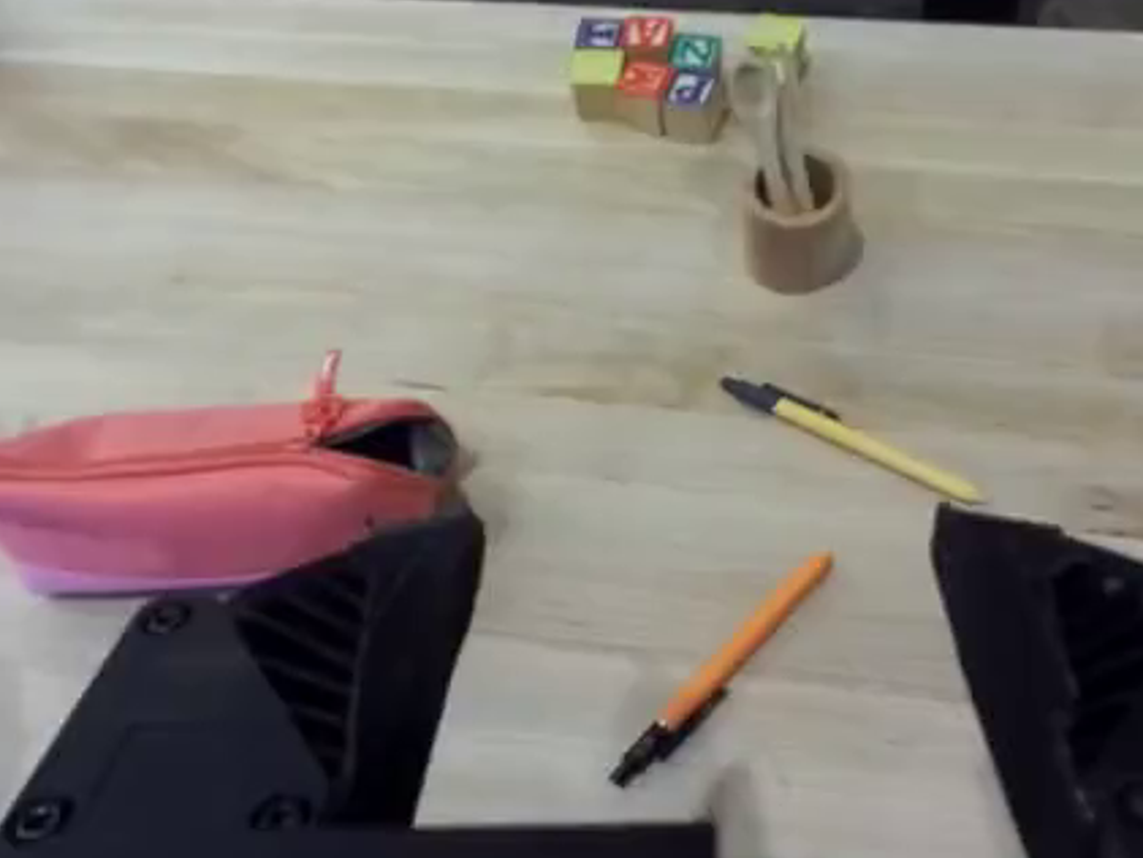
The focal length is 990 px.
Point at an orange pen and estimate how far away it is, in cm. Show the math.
Location: (699, 696)
Edges: (618, 782), (829, 556)
Size in the image = √((829 − 618)² + (782 − 556)²) = 309 px
True size ≈ 14.2 cm
Depth = focal length × true size ÷ size in the image = 990 × 14.2 ÷ 309 = 45.5 cm
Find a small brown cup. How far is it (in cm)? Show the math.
Location: (802, 248)
Edges: (746, 235), (849, 212)
Size in the image = √((849 − 746)² + (235 − 212)²) = 106 px
True size ≈ 5.5 cm
Depth = focal length × true size ÷ size in the image = 990 × 5.5 ÷ 106 = 51.4 cm
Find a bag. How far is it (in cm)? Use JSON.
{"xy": [191, 498], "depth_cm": 43.8}
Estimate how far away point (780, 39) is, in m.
0.61
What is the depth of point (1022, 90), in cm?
62.2
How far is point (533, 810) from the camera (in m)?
0.44
